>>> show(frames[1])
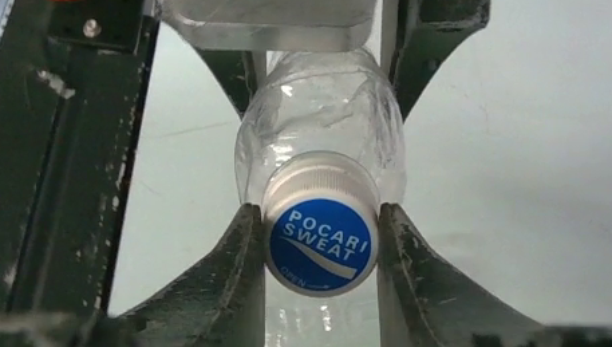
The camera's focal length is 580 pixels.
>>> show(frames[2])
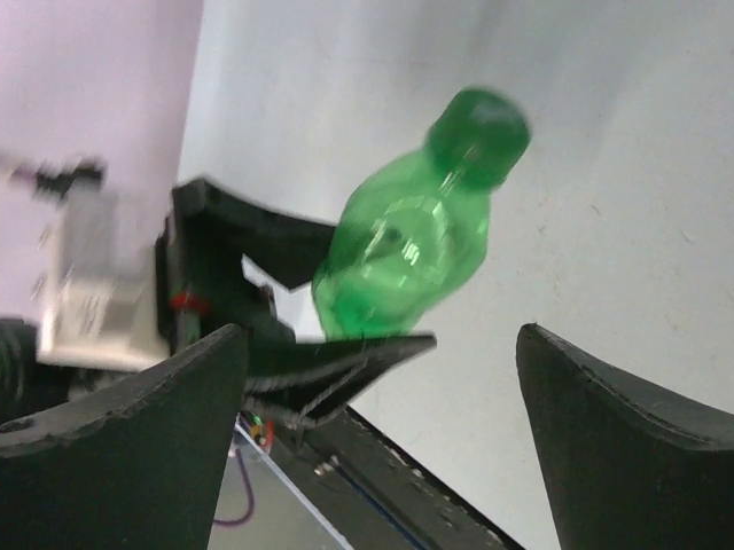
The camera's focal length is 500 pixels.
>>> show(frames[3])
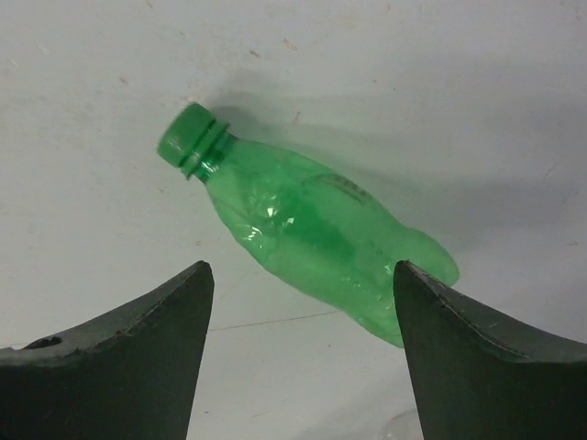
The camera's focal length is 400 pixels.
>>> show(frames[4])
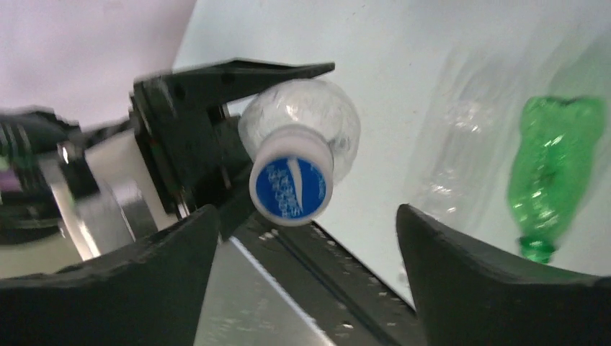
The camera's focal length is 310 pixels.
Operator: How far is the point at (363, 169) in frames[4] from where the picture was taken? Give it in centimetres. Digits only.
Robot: 41.9
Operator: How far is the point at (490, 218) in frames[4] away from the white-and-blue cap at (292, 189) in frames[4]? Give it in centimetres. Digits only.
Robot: 31.2
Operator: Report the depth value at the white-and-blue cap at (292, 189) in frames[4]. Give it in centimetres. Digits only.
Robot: 10.7
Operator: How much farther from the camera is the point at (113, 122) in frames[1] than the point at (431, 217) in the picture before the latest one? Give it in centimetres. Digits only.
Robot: 22.3
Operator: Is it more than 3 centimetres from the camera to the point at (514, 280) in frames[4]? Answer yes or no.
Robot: Yes.
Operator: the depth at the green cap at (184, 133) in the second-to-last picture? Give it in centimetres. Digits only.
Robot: 16.9
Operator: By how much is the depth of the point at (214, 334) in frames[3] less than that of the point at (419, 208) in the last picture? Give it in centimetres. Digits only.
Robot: 14.7
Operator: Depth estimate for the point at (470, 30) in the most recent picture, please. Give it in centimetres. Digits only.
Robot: 34.8
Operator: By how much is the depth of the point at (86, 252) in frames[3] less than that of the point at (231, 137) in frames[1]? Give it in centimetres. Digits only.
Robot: 28.7
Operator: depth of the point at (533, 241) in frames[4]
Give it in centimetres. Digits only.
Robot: 29.9
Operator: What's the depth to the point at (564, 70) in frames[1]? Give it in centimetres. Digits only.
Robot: 58.0
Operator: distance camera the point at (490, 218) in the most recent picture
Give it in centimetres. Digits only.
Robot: 33.7
